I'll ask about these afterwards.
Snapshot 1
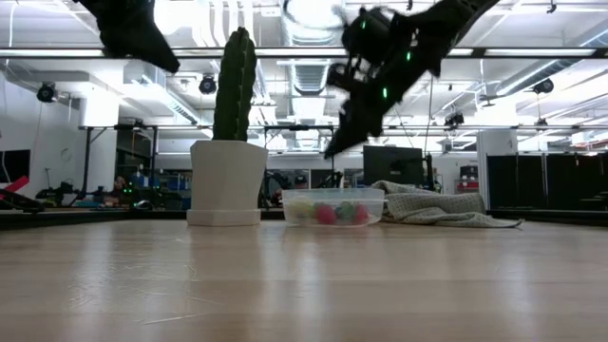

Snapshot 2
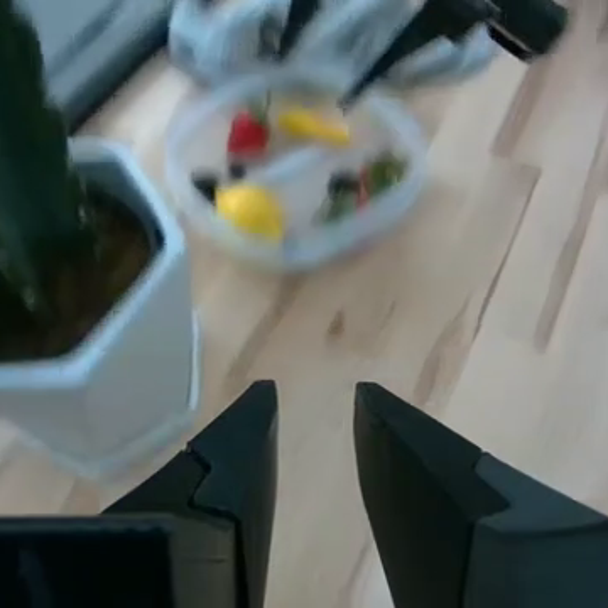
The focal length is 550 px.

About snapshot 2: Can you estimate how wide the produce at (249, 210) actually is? 0.052 metres
